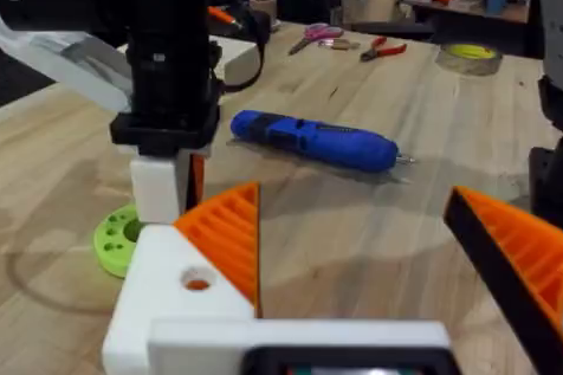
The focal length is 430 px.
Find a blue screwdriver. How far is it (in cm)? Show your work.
Position in the image: (350, 148)
Opposite edges: (231, 122), (412, 160)
Size in pixels = sqrt((412 - 231)**2 + (160 - 122)**2) = 185 px
True size ~ 22.8 cm
Distance from the camera = focal length * true size / size in pixels = 430 * 22.8 / 185 = 53.0 cm
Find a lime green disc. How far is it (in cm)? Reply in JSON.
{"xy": [116, 232], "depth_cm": 38.6}
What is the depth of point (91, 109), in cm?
63.4
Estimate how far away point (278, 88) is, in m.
0.704
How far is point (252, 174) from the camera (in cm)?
50.0
